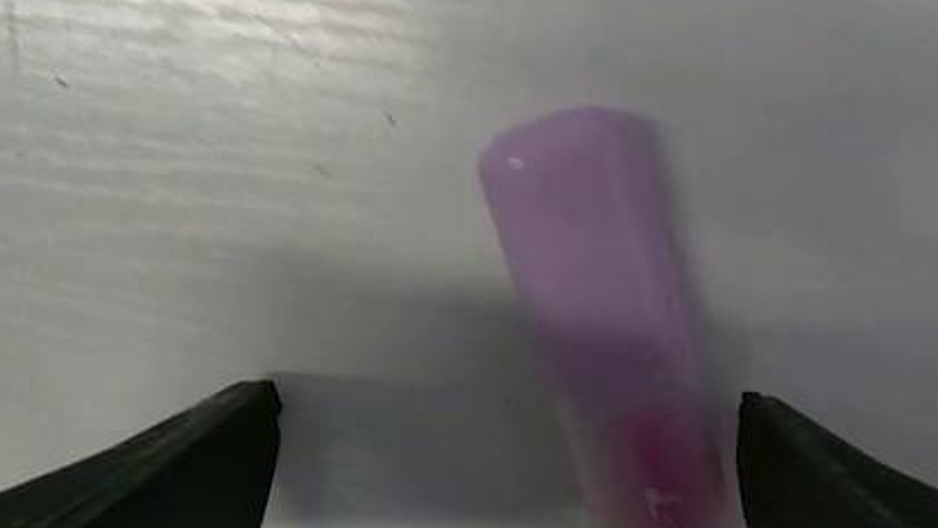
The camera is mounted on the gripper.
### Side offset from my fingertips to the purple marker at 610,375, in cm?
Right 1.7 cm.

